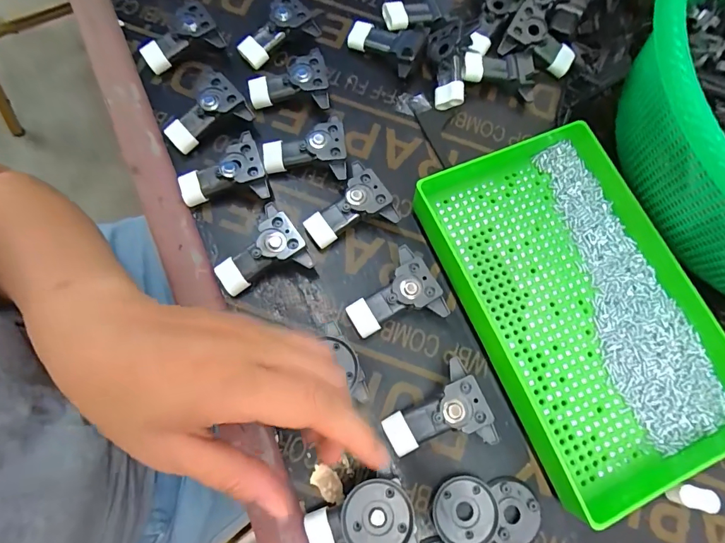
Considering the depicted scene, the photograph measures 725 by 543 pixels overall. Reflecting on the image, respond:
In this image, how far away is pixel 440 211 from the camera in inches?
12.48

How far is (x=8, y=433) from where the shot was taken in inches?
8.68

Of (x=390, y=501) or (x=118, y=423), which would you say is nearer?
(x=118, y=423)

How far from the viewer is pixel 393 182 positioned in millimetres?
332

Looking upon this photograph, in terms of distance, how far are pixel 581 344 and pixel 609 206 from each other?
111 millimetres

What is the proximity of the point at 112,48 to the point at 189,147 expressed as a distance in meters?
0.128

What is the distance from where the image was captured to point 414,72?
0.358 meters

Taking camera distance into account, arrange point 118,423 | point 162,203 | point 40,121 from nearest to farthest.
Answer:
point 118,423, point 162,203, point 40,121

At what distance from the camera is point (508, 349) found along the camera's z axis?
0.948ft

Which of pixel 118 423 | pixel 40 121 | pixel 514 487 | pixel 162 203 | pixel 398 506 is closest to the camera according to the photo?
pixel 118 423

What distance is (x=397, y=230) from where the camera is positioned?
325mm

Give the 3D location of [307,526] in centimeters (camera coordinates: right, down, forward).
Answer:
(-3.4, 15.9, 25.2)

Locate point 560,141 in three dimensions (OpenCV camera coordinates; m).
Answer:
(0.160, -0.105, 0.327)

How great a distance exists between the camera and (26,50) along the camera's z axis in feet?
3.386

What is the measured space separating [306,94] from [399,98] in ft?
0.273

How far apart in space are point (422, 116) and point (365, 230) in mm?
120

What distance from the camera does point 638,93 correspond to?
0.295 metres

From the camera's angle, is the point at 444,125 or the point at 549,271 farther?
the point at 444,125

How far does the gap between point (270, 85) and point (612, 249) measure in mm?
301

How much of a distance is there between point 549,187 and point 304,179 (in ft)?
0.655

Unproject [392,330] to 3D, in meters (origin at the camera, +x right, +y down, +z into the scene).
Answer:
(0.022, 0.044, 0.301)

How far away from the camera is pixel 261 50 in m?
0.346

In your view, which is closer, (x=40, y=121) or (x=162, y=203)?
(x=162, y=203)
